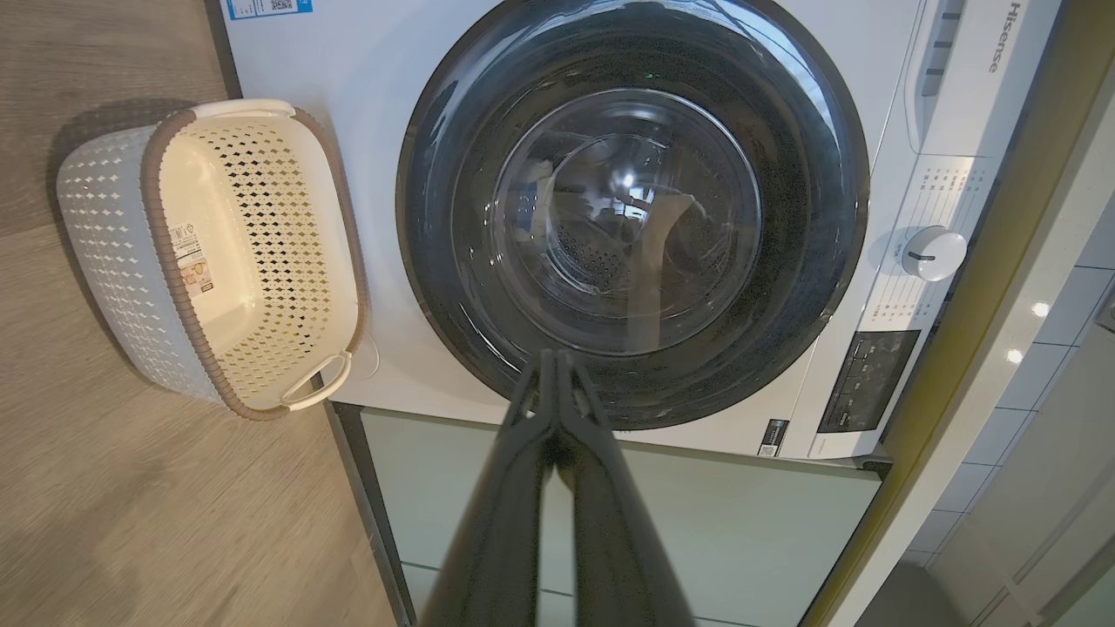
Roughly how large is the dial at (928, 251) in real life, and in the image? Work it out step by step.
True span ≈ 5.7 cm
Edges: (906, 242), (960, 264)
Span in the image = √((960 - 906)² + (264 - 242)²) = 58 px
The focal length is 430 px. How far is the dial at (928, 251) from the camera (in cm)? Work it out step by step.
Distance = focal length × true span / span in the image = 430 × 5.7 / 58 = 42.3 cm
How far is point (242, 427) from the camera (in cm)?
53.9
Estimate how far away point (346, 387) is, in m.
0.644
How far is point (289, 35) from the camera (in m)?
0.440
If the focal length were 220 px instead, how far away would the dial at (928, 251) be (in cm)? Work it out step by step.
Distance = focal length × true span / span in the image = 220 × 5.7 / 58 = 21.6 cm
